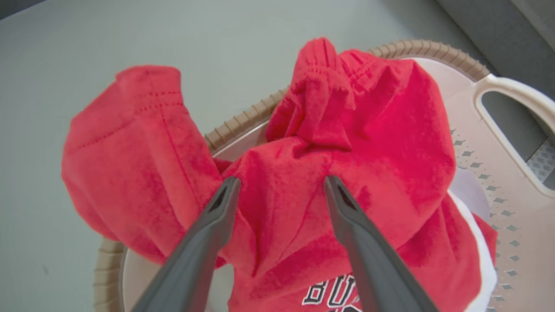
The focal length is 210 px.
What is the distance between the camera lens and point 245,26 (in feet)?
1.045

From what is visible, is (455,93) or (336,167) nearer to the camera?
(336,167)

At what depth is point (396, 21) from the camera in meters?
0.345

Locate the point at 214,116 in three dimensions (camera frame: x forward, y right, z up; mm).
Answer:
(285, -85, 66)

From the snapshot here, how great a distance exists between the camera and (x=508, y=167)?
0.164 m

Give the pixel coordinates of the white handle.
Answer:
[515, 93]

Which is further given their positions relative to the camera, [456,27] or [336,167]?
[456,27]

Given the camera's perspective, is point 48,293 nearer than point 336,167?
No

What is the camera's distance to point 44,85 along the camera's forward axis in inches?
10.75

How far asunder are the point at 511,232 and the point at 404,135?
15.4 centimetres

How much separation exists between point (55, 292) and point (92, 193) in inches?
9.80

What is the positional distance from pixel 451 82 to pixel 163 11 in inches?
15.20

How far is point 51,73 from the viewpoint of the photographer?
10.92 inches

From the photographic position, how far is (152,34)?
0.993 ft

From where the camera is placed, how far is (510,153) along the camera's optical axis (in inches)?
6.24

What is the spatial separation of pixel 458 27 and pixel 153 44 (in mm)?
502

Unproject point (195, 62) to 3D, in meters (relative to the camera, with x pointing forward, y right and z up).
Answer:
(0.299, -0.119, 0.149)

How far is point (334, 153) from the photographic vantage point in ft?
0.389
